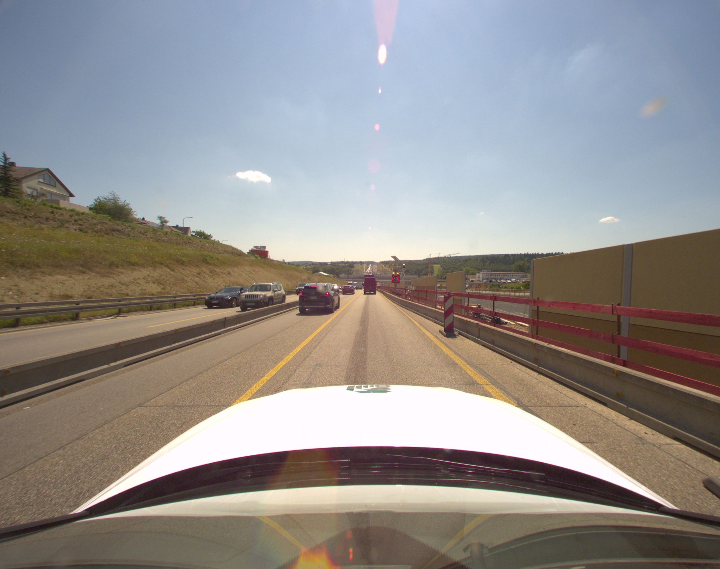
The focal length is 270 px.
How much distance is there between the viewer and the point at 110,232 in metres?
37.5

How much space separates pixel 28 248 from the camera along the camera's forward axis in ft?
55.0

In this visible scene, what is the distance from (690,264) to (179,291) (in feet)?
103

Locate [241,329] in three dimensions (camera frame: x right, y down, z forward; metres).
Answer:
(-4.30, 1.61, 9.40)

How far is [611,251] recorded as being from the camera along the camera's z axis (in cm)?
907

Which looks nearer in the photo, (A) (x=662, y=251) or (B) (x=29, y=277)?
(A) (x=662, y=251)

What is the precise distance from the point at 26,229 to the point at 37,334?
99.7 ft

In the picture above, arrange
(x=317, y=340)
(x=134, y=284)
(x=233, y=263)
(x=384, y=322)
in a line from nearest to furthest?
(x=317, y=340) < (x=384, y=322) < (x=134, y=284) < (x=233, y=263)

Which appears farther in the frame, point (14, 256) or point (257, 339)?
point (14, 256)

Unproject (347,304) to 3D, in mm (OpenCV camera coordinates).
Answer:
(-1315, 1636, 20384)

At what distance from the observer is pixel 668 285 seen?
7313 mm

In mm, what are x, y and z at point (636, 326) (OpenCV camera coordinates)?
(8239, 1294, 8169)

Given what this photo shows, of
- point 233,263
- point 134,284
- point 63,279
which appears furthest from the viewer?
point 233,263

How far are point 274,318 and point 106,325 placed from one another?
625 cm

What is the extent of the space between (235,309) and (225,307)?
1.92 m

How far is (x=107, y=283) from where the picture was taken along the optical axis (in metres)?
18.9

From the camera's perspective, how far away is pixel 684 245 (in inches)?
274

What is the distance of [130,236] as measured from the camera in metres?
40.4

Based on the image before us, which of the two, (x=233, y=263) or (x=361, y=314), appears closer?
(x=361, y=314)

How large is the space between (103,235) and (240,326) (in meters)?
38.9

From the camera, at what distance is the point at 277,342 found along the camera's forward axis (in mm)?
7258

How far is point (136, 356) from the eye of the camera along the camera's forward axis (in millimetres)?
5383

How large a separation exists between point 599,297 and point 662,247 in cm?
254
